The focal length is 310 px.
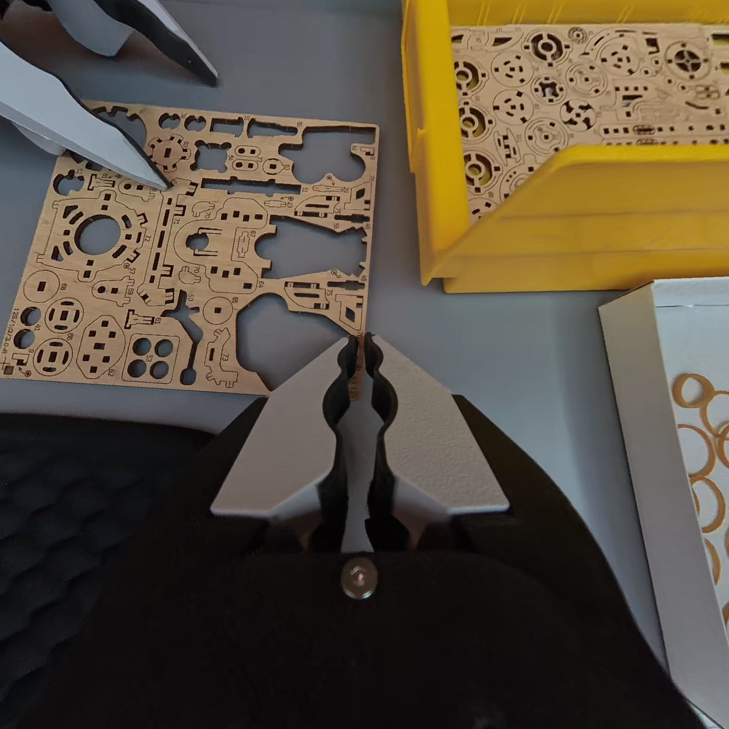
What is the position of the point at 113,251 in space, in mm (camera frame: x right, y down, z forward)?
(-134, -61, 164)

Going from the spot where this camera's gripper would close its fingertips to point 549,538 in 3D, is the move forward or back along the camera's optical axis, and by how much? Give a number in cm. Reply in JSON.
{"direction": "back", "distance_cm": 9.4}

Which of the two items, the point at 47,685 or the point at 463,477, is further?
the point at 47,685

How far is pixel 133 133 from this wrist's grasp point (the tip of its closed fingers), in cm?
18.5

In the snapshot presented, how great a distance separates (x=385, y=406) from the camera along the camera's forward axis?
0.10 metres

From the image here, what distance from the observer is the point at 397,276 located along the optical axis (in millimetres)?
173

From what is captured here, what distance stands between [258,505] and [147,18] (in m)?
0.25

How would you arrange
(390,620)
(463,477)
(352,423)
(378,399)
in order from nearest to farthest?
(390,620) → (463,477) → (378,399) → (352,423)

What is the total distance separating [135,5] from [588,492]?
0.34 m

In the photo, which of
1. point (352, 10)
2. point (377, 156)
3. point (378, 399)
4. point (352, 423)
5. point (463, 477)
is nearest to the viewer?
point (463, 477)

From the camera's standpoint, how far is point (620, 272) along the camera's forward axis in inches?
5.66

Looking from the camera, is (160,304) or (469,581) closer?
(469,581)

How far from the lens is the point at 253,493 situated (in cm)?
6.7

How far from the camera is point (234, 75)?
0.19 metres

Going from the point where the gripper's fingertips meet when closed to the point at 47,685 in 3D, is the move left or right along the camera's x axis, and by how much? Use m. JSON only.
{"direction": "left", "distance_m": 0.118}

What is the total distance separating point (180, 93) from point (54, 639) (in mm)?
284

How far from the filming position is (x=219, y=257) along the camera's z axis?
166mm

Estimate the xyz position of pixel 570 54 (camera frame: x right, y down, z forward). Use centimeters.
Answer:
(12.9, -19.4, 19.1)

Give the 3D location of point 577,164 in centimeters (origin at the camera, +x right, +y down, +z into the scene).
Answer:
(4.8, -4.5, 6.9)

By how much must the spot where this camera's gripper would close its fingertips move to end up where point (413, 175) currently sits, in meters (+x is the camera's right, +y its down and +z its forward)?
(0.031, -0.101, 0.032)

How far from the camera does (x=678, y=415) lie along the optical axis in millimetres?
164

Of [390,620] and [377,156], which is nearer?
[390,620]

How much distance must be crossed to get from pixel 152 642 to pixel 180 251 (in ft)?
0.56

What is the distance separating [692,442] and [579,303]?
3.64 inches

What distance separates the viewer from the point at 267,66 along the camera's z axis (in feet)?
0.64

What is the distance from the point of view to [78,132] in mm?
139

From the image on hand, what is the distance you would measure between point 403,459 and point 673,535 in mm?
150
